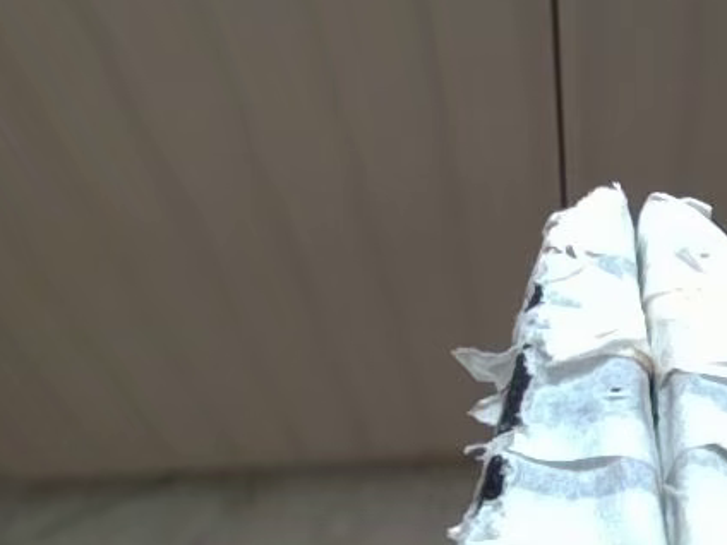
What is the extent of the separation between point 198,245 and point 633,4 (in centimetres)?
27.0

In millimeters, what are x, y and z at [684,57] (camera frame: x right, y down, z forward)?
(143, -96, 483)

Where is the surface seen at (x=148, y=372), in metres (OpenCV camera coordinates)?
(-0.131, 0.063, 0.728)

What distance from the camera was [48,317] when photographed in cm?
68.2

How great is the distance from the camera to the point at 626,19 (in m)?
0.466

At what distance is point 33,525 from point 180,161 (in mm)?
457

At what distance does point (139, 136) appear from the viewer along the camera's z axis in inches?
21.47

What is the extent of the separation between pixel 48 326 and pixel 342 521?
0.283 m

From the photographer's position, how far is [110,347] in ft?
2.314

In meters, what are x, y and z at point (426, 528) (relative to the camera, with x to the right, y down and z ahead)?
(0.049, 0.193, 0.840)

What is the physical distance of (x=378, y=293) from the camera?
0.644 metres

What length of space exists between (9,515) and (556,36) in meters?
0.630

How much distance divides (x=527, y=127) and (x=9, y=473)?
1.716 feet

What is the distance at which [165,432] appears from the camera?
802 millimetres

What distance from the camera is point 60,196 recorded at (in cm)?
58.6

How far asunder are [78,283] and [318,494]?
0.303 metres

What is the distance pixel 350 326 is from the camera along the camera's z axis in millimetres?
677

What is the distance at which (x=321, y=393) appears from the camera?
0.748 meters
